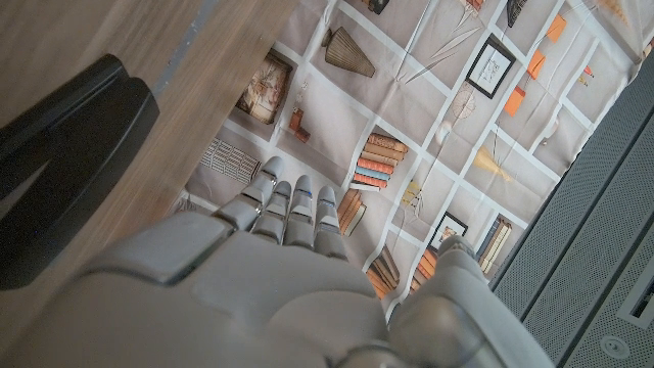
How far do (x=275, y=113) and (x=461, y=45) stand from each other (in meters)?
0.485

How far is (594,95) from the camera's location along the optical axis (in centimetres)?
65.7

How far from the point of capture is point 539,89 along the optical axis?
2.042ft

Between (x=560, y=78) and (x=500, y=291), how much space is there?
103.7 centimetres

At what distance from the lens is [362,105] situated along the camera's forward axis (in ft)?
1.832

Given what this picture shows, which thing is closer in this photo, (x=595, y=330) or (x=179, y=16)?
(x=179, y=16)

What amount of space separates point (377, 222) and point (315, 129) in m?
0.277

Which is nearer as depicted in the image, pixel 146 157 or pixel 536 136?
pixel 146 157

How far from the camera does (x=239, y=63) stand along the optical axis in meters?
0.397

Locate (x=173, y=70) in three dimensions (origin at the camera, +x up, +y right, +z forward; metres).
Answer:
(0.123, -0.172, 0.247)

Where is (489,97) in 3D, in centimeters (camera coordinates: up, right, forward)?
(23.3, 42.3, 60.5)

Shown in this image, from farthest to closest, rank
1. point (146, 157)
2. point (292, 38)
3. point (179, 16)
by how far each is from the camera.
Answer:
point (292, 38) > point (146, 157) > point (179, 16)

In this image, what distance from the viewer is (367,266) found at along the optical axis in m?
0.647

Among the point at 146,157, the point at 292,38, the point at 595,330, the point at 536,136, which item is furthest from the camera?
the point at 595,330

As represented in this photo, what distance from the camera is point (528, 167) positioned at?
2.195 ft

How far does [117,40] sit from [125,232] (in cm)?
30.8

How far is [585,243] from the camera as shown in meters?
1.145

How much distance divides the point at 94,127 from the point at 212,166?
38.4 centimetres

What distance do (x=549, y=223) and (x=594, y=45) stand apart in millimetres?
907

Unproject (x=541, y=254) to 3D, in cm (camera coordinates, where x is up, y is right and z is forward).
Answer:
(-30.4, 111.4, 120.4)

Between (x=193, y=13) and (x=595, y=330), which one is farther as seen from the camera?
(x=595, y=330)

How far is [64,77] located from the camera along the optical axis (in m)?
0.151

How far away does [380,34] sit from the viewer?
0.532 meters
